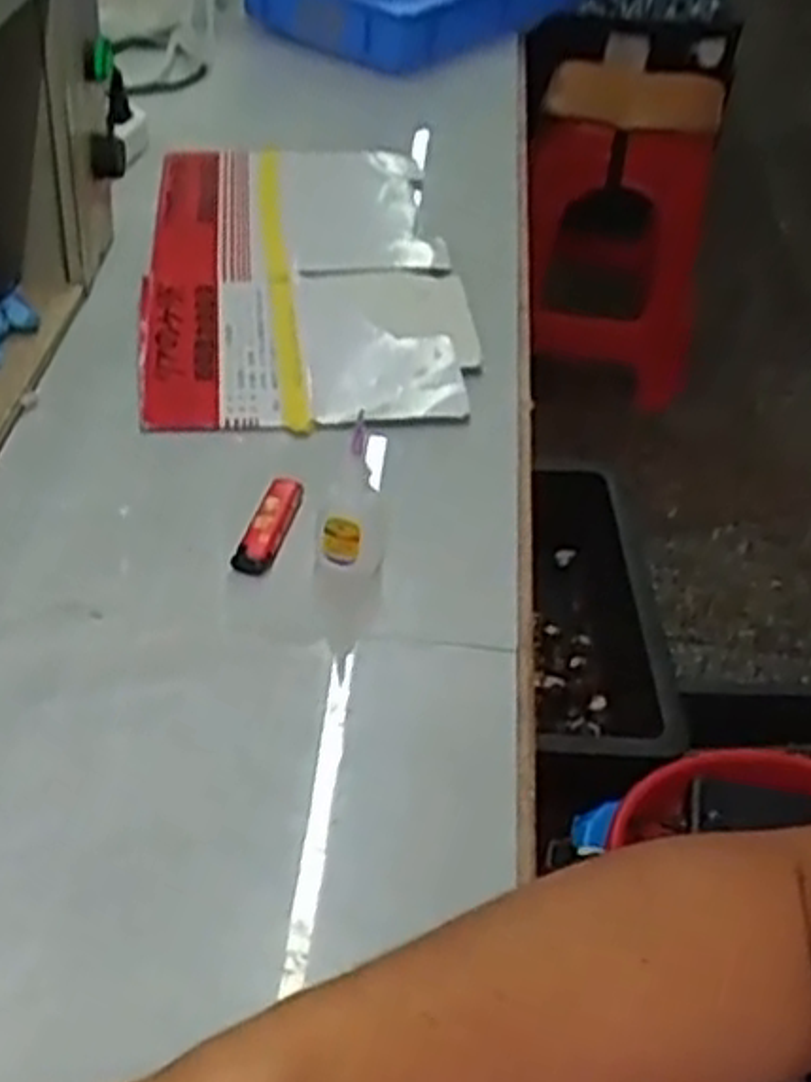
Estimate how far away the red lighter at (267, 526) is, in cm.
65.1
